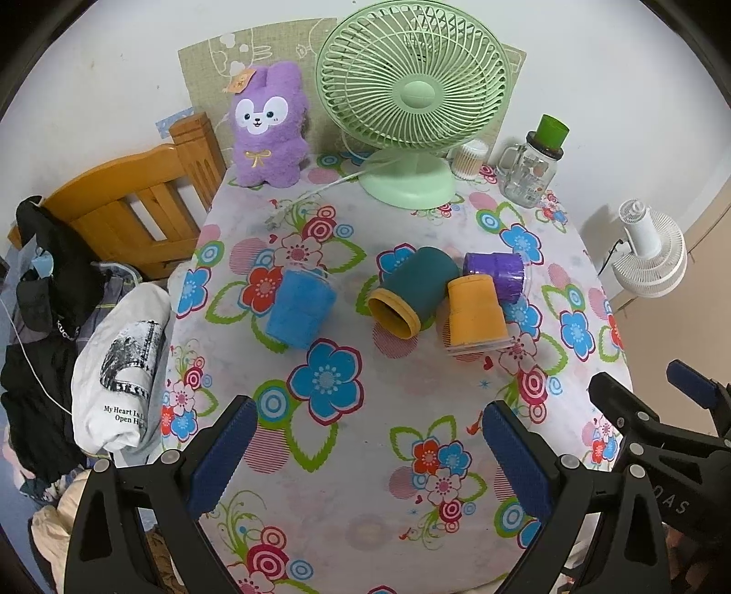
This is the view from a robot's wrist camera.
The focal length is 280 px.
Suppose the image were accidentally flipped left-to-right. On which side of centre would the purple cup @ x=506, y=269 then be, right or left?
Answer: Left
Which of the green desk fan or the purple cup @ x=506, y=269 could the wrist camera touch with a shorter straight move?
Answer: The green desk fan
If the image is split into two equal columns numbered 0 and 1 from the left, which holds the purple cup @ x=506, y=269, column 1 or column 0?
Answer: Column 1
Rebuilding this photo as paper cutout layers, should the green desk fan be placed in front of the green cap @ x=552, y=133?
Answer: Yes
Tracing a straight line with your finger from the green desk fan toward the purple plush toy, do you move left or right?
Answer: Left
In the camera's image, would moving the purple plush toy straight to the right head it toward the green desk fan?
Answer: Yes
